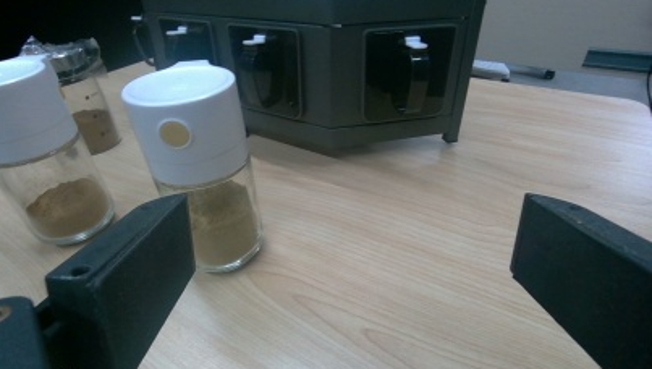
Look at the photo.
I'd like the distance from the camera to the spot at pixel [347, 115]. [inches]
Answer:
13 in.
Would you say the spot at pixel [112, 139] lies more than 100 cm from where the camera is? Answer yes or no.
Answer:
No.
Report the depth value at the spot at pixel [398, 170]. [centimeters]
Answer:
35 cm.
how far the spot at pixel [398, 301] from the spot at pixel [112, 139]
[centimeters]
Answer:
39 cm.
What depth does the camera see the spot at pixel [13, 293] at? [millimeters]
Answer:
243 mm.
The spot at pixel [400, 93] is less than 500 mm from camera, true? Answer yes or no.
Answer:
Yes.
